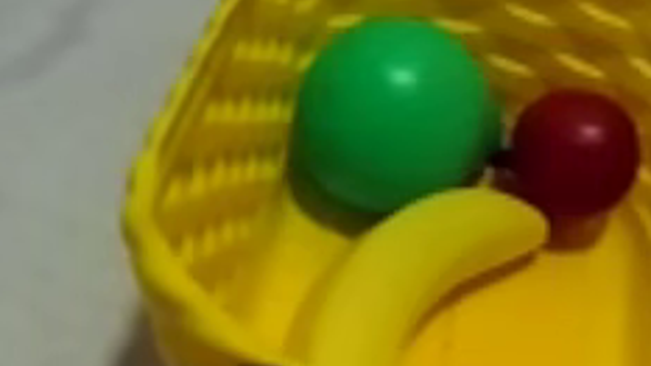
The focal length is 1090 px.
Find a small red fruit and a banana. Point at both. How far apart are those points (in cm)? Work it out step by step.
Small red fruit: pixel (574, 135), depth ≈ 36.0 cm
Banana: pixel (462, 230), depth ≈ 34.2 cm
Offset in the image plane ≈ 5.2 cm
Depth offset = 36.0 − 34.2 = 1.8 cm
Distance = √(offset in the image plane² + depth offset²) = √(5.2² + 1.8²) = 5.5 cm
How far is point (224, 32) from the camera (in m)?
0.28
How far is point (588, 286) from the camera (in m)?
0.37
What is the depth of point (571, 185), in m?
0.36
